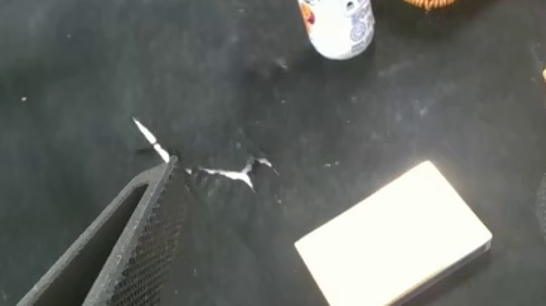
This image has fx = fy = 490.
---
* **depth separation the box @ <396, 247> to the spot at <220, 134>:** 108 mm
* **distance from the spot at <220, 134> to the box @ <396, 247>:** 166 mm
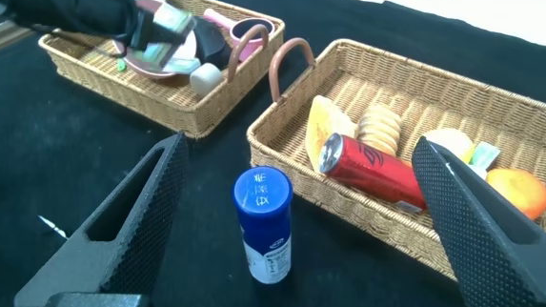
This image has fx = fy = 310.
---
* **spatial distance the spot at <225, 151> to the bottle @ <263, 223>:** 270 mm
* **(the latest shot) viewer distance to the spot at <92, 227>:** 84 mm
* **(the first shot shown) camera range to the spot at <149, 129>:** 400 mm
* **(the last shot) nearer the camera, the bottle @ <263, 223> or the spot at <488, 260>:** The spot at <488, 260>
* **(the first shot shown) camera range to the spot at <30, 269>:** 362 mm
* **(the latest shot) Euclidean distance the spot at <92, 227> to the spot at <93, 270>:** 15 mm
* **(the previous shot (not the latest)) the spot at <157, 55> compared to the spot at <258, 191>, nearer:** The spot at <258, 191>
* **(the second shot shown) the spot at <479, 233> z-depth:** 84 mm
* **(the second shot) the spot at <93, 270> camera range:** 72 mm
